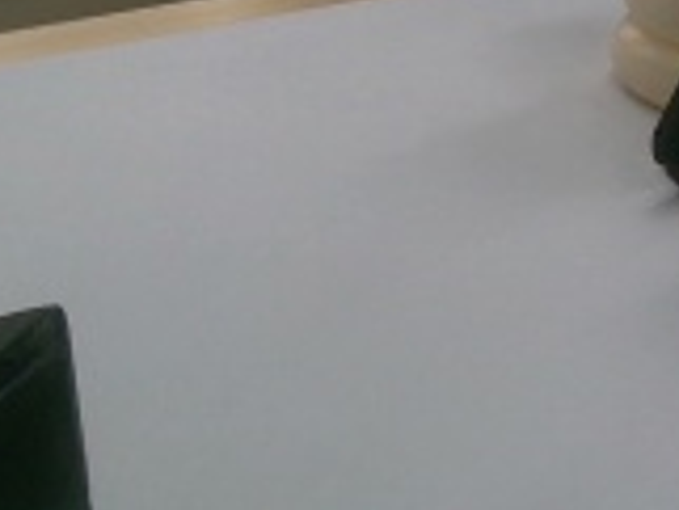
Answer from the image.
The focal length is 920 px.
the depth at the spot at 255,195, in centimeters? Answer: 34.6 cm
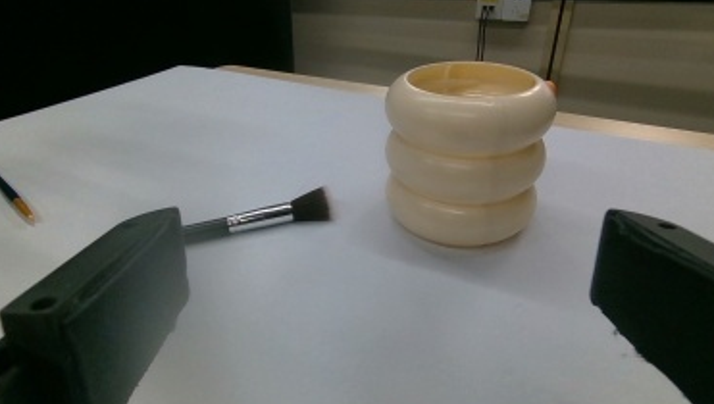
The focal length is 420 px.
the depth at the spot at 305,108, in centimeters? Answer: 50.6 cm
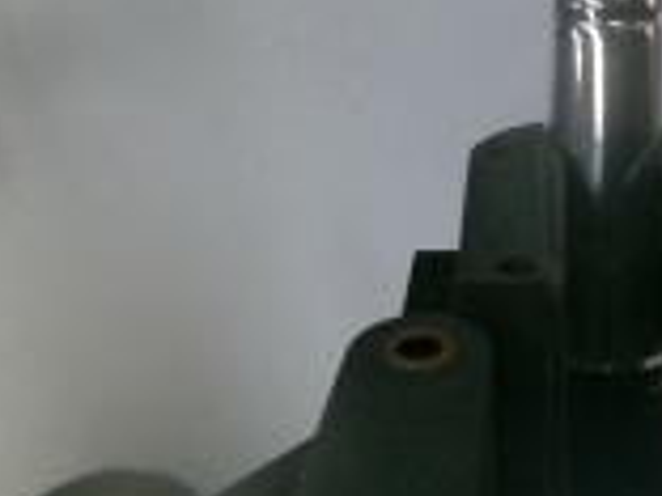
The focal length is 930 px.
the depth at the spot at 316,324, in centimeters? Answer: 26.8 cm
